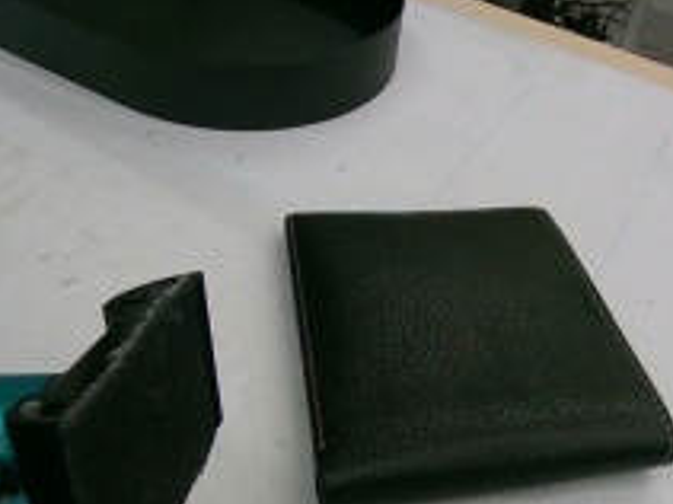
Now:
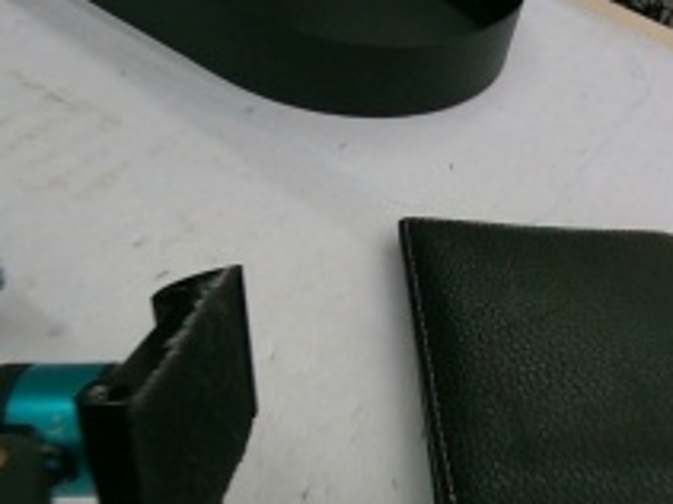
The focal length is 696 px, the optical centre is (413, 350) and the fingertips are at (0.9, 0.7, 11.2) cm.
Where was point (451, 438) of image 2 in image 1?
[323, 396]
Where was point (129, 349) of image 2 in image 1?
[66, 359]
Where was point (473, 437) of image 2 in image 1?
[343, 393]
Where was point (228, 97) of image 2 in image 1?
[131, 123]
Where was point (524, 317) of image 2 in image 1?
[395, 288]
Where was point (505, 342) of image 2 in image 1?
[376, 311]
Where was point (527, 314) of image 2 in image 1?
[398, 285]
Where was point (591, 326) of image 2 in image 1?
[457, 291]
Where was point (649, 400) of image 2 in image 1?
[505, 348]
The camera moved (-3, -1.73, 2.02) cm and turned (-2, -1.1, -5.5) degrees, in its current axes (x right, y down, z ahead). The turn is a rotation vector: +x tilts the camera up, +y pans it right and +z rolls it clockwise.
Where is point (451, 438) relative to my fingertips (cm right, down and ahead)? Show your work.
In image 1: (323, 396)
Lens distortion: small
With the camera's turn undone = (323, 396) rotated by (2, 1.1, 5.5) degrees = (334, 363)
Parallax in x = 334 - 451 = -117 px
Pixels from centre = 334 - 413 = -79 px
Depth = (focal length · move right - pixels from centre · move ahead) / parallax = (696 · (-3) - (-79) · 2.02) / (-117) = (-2088 - (-159.58)) / (-117) = -1928.42 / (-117) = 16.5 cm
Right of the camera = (x - centre x) · depth / focal length = (451 - 413) · 16.5 / 696 = 0.9 cm
Down from the camera = (y - centre y) · depth / focal length = (438 - 350) · 16.5 / 696 = 2.1 cm
From the fingertips = (right, down, depth) - fingertips = (0.9, 2.1, 16.5) - (0.9, 0.7, 11.2) = (0.0, 1.4, 5.3) cm
Between the fingers? no
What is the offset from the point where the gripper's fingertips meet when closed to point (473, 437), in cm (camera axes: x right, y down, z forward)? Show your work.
In image 1: (343, 393)
Lens distortion: small
With the camera's turn undone = (343, 393) rotated by (2, 1.1, 5.5) degrees = (354, 362)
Parallax in x = 354 - 473 = -119 px
Pixels from centre = 354 - 413 = -59 px
Depth = (focal length · move right - pixels from centre · move ahead) / parallax = (696 · (-3) - (-59) · 2.02) / (-119) = (-2088 - (-119.18)) / (-119) = -1968.82 / (-119) = 16.5 cm
Right of the camera = (x - centre x) · depth / focal length = (473 - 413) · 16.5 / 696 = 1.4 cm
Down from the camera = (y - centre y) · depth / focal length = (437 - 350) · 16.5 / 696 = 2.1 cm
From the fingertips = (right, down, depth) - fingertips = (1.4, 2.1, 16.5) - (0.9, 0.7, 11.2) = (0.5, 1.4, 5.3) cm
Between the fingers? no
